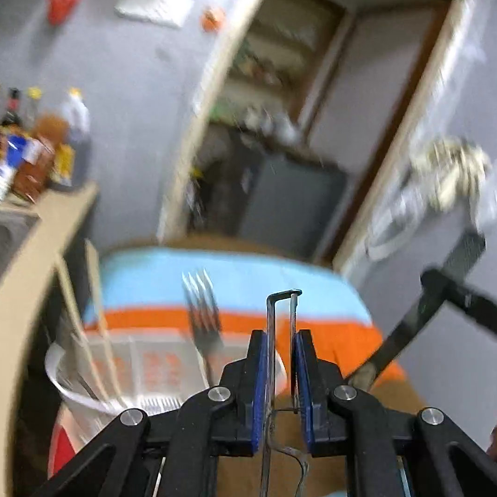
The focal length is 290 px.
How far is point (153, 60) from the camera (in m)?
0.517
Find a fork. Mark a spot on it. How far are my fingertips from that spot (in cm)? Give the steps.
Where the fingertips would meet: pixel (279, 339), depth ≈ 13.1 cm
Fork: pixel (205, 302), depth ≈ 21.8 cm
Ahead = object depth − fingertip depth = 21.8 − 13.1 = 8.7 cm
Right of the fingertips ≈ -5.8 cm
Down from the fingertips ≈ -0.5 cm
Distance = √(ahead² + right² + down²) = √(8.7² + (-5.8)² + (-0.5)²) = 10.5 cm
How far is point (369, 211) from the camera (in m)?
1.064
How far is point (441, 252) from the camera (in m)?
0.893
